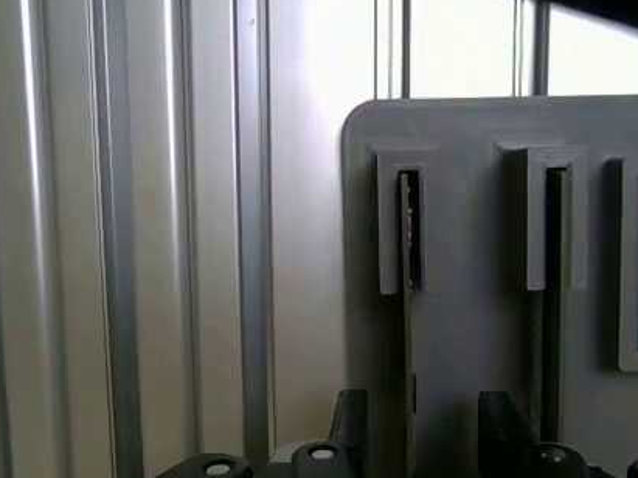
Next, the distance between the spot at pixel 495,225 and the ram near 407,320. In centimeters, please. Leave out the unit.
4.1
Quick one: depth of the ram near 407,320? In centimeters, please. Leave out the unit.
15.0
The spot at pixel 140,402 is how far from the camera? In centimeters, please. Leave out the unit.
18.6
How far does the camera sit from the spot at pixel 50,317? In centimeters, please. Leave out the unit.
18.7
